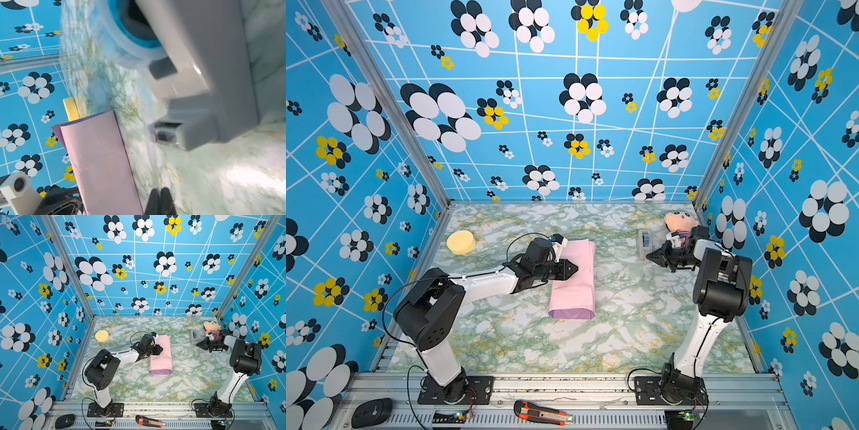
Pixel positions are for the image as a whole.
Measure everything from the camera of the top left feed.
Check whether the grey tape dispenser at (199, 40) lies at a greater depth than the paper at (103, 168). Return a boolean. False
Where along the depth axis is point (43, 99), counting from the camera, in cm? 88.3 cm.
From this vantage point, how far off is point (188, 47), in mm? 70 mm.
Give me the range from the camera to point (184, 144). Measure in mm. 76 mm.
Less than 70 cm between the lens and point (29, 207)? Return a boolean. True
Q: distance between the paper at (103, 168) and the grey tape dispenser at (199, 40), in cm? 25.4 cm.
